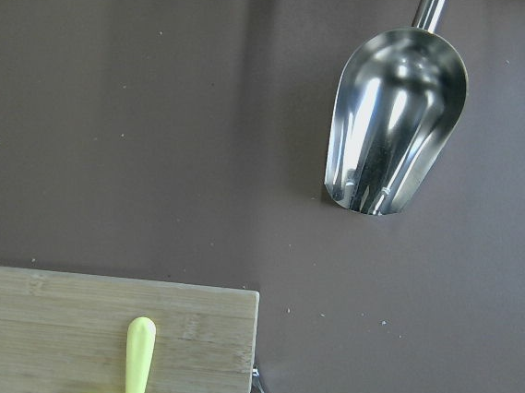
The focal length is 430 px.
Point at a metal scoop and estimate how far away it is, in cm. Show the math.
Position in the image: (393, 122)
Edges: (339, 79), (463, 110)
Apparent size = sqrt((463 - 339)^2 + (110 - 79)^2) = 128 px
Real size ≈ 9.6 cm
Distance = focal length * real size / apparent size = 430 * 9.6 / 128 = 32.2 cm
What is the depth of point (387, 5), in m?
0.37
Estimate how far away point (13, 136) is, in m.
0.38
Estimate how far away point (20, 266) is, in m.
0.37
